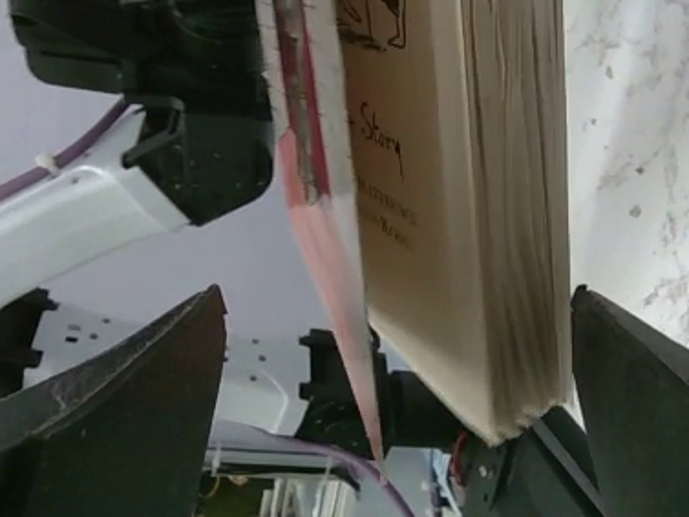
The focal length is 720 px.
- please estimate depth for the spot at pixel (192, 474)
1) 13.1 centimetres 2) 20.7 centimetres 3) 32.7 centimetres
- 1
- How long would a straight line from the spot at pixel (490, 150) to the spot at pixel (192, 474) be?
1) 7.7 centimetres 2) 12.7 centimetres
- 1
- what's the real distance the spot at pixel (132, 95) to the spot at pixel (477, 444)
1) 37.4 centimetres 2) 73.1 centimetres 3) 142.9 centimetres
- 1
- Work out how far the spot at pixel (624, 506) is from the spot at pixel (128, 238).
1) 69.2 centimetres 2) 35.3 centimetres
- 2
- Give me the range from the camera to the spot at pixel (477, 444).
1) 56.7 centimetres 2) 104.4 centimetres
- 1
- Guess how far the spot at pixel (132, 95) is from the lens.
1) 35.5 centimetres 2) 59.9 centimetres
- 1
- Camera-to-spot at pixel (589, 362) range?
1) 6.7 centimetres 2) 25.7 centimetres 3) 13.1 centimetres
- 3
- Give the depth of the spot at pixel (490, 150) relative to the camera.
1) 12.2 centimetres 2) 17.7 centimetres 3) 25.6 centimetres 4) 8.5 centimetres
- 1
